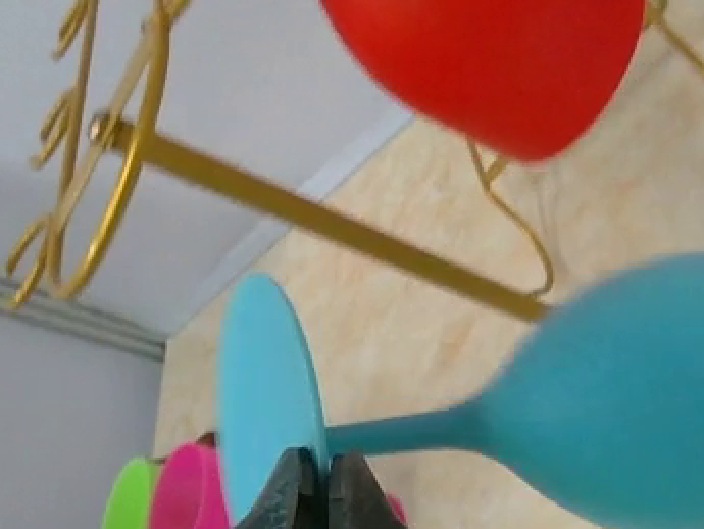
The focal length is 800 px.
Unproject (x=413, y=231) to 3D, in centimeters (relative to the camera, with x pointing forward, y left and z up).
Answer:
(69.4, -5.2, 2.7)

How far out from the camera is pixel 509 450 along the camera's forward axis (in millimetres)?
173

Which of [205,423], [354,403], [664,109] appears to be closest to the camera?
[664,109]

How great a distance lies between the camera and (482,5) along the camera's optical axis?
0.262 metres

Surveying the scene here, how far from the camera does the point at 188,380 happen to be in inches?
39.00

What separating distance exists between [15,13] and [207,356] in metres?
0.434

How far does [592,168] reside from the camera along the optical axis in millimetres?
543

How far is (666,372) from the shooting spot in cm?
16.3

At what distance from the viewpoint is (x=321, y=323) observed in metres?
0.769

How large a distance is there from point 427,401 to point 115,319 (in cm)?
65.4

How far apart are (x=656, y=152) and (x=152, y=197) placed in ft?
1.904

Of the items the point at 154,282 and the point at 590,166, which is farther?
the point at 154,282

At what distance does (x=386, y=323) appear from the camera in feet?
2.221

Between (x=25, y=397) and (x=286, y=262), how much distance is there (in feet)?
1.343

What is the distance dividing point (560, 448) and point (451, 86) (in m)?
0.141

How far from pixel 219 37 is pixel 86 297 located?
0.496m

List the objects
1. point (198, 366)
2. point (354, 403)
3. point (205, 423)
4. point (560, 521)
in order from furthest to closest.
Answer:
point (198, 366) > point (205, 423) > point (354, 403) > point (560, 521)

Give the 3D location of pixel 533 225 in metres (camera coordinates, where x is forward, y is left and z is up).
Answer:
(0.571, -0.128, 0.027)

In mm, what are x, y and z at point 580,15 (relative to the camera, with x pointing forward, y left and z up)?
(271, -75, 81)

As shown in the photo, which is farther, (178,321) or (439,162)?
(178,321)

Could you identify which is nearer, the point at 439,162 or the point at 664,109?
the point at 664,109

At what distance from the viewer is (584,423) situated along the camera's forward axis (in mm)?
167

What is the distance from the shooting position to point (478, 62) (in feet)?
0.875
